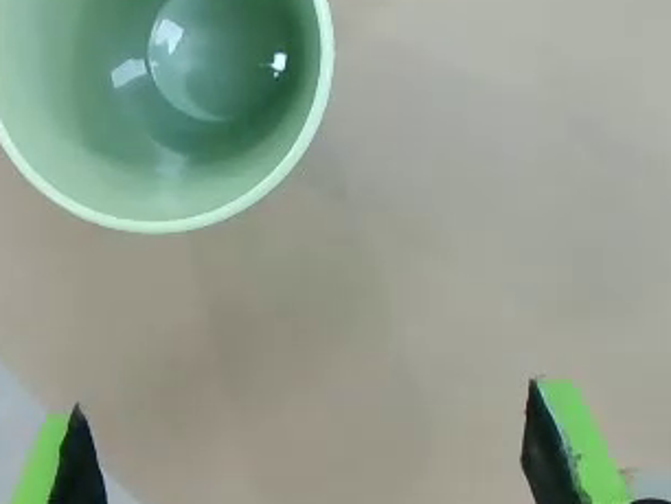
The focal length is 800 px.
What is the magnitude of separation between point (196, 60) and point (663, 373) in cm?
27.6

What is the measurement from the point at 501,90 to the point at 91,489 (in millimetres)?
267

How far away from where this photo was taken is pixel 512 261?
0.364 m

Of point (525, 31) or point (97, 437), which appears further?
point (97, 437)

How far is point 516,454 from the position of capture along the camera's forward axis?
0.390 metres

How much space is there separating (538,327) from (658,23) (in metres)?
0.155

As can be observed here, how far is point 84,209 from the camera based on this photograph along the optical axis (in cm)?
18.7

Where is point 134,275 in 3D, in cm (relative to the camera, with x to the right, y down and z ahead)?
(-9.1, 1.2, 35.7)

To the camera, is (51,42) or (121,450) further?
(121,450)

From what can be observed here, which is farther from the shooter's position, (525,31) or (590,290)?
(590,290)

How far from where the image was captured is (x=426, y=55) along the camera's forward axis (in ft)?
1.107

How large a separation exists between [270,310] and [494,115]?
5.28 inches

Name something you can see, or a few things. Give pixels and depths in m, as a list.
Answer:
- mint cup (156, 47): 0.330 m

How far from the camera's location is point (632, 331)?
37.7 cm

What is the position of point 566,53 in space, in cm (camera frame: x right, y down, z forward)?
(10.5, -8.7, 34.0)

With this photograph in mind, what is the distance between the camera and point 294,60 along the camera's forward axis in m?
0.331

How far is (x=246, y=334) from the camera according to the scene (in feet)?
1.203

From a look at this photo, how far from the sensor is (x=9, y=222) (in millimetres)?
347
